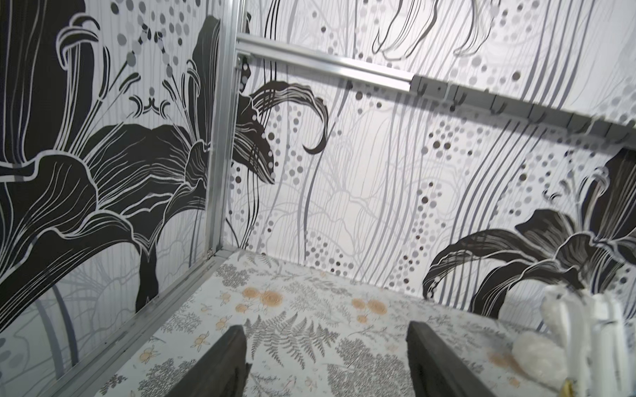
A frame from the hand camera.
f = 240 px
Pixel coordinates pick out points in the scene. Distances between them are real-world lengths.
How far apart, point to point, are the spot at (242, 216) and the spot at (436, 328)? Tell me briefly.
About 481mm.

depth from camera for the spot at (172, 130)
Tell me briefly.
It's roughly 398mm from the lens.

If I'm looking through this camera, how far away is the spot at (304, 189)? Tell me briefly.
About 556mm from the camera.

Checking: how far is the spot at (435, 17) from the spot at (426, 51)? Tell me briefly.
roughly 54mm

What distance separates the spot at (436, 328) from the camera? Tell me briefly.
About 461mm from the camera.

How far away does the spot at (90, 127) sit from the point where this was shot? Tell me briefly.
It's roughly 276mm from the lens.

